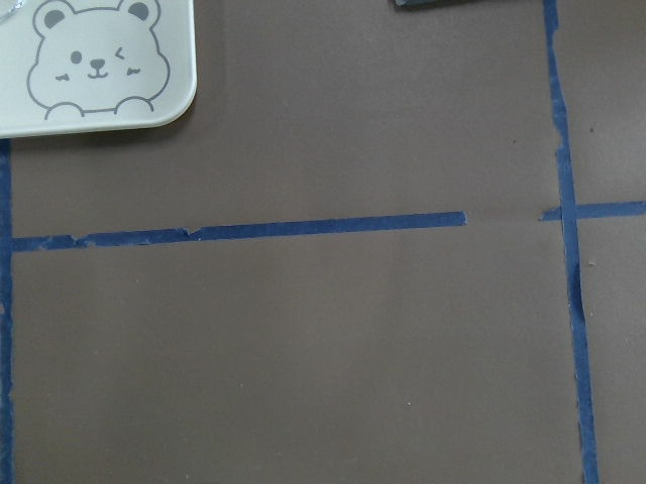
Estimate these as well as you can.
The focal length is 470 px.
### What distance is point (x=523, y=240) from the camera at? In inches, please. No need to be exact. Format: JSON
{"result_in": 13}

### How far is point (x=628, y=99) from me, looking through this camera? In inches, please. No need to be exact. Format: JSON
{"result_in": 13}

### how far away is point (x=100, y=382) from the camera in this shot
In inches, please. No need to be exact. Format: JSON
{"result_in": 13}

### In this picture, how far from the camera is point (x=220, y=105)? In inches, please. No need to be exact. Format: JSON
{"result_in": 13}

### Say whether point (x=587, y=34) is located less than 30 inches from the camera that shot this. Format: JSON
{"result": true}

### Is point (x=343, y=425) less than 20 inches out from the lens? Format: JSON
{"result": true}

